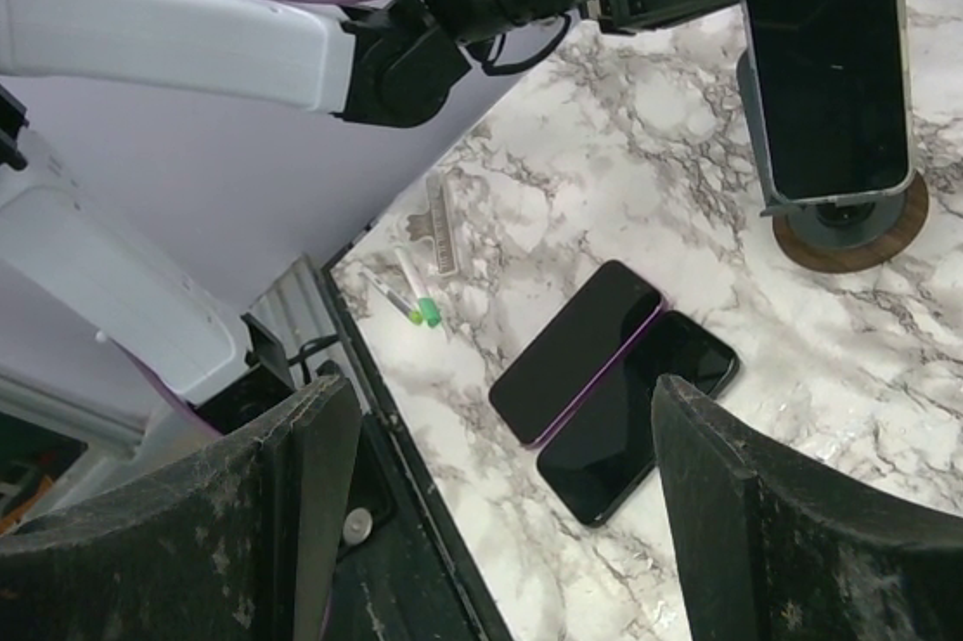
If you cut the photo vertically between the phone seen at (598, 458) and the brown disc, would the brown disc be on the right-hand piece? Yes
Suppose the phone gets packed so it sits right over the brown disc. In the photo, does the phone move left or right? Right
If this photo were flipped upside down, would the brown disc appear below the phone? Yes
